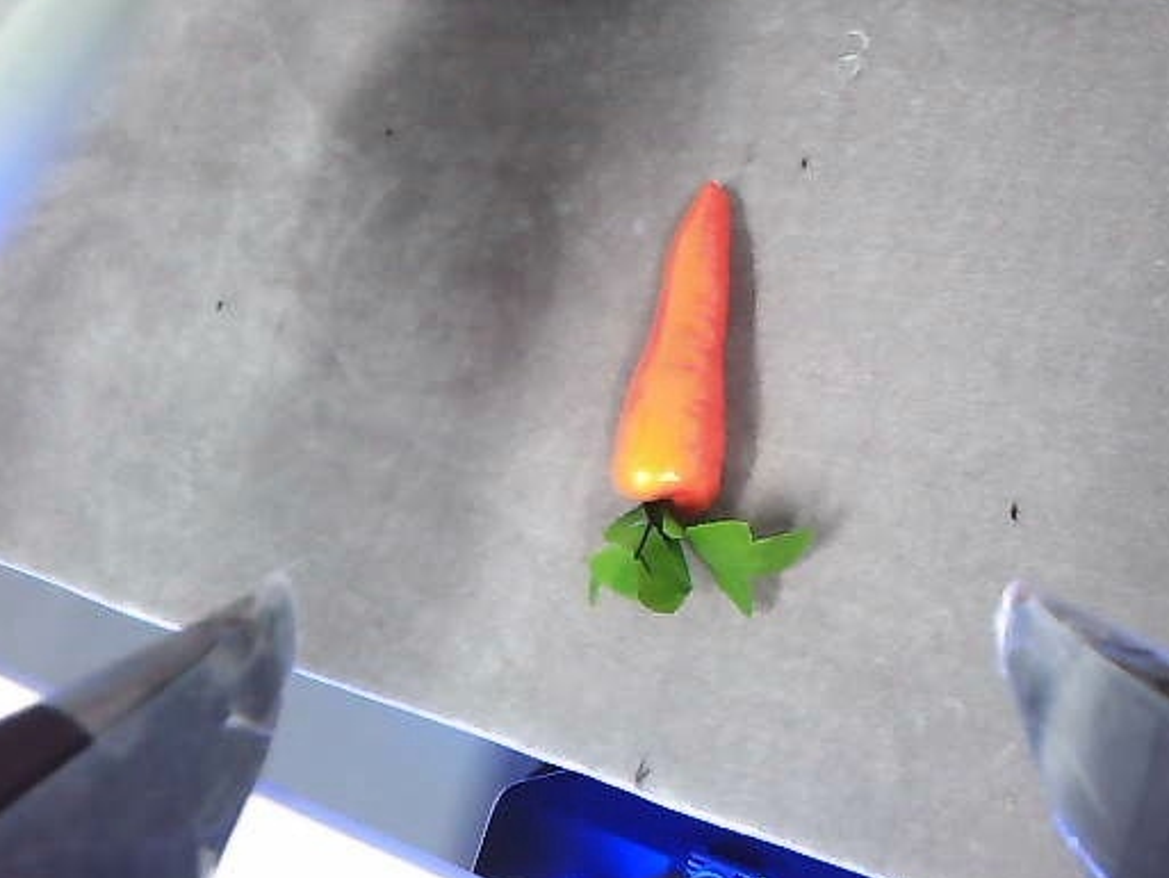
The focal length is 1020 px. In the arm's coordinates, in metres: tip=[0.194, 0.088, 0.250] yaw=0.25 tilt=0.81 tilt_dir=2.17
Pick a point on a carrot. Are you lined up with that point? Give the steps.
Carrot: pixel (682, 359)
Going straight down, the gripper lands at: (890, 742)
Error right in the image ≈ -0.062 m
Error up in the image ≈ 0.136 m
Image right, in the arm's axes = (cos(yaw), sin(yaw)) = (cos(0.25), sin(0.25)) = (0.969, 0.247)
Image up, in the arm's axes = (-sin(yaw), cos(yaw)) = (-0.247, 0.969)
Move = error right * image right + error up * image up = -0.062 * (0.969, 0.247) + 0.136 * (-0.247, 0.969) = (-0.094, 0.116) m
Target = tip + move = (0.194, 0.088) + (-0.094, 0.116) = (0.100, 0.204) m
Length of the move = sqrt((-0.094)^2 + 0.116^2) = 0.149 m
Lined up (within 0.02 m)? 0.149 >= 0.02, so no
